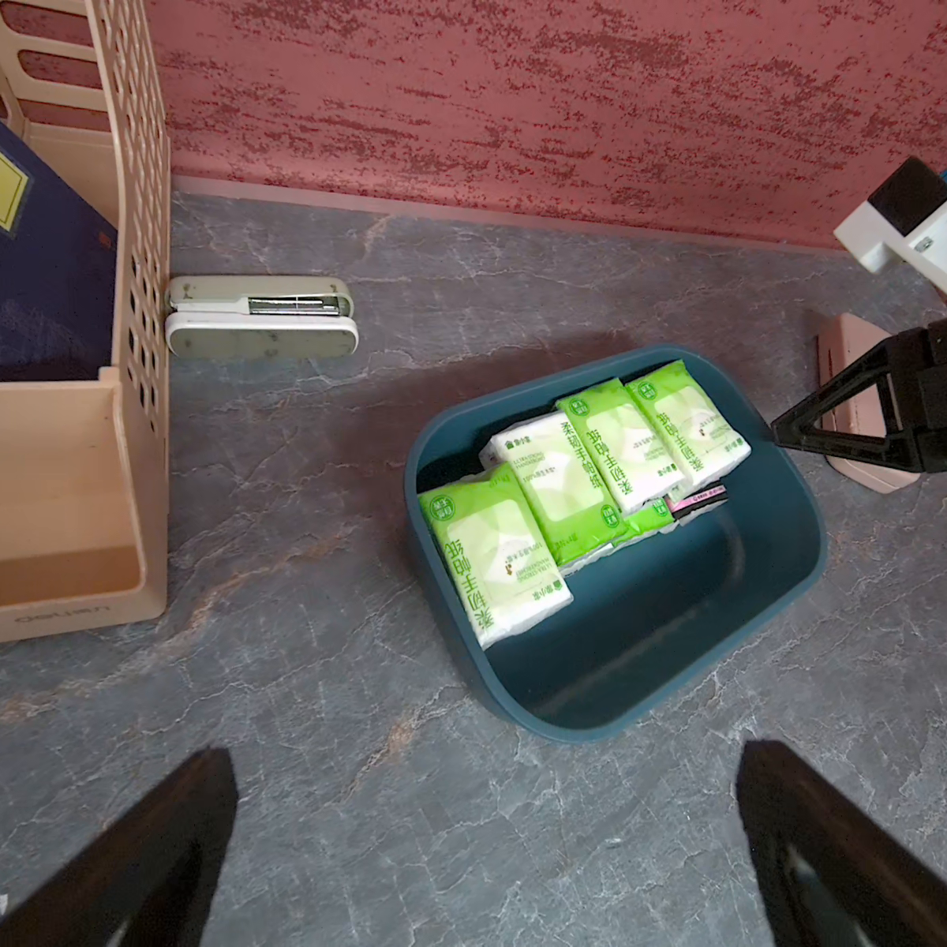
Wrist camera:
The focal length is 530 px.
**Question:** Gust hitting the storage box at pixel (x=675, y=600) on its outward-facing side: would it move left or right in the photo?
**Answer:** Left

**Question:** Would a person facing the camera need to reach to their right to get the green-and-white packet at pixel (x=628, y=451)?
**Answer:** No

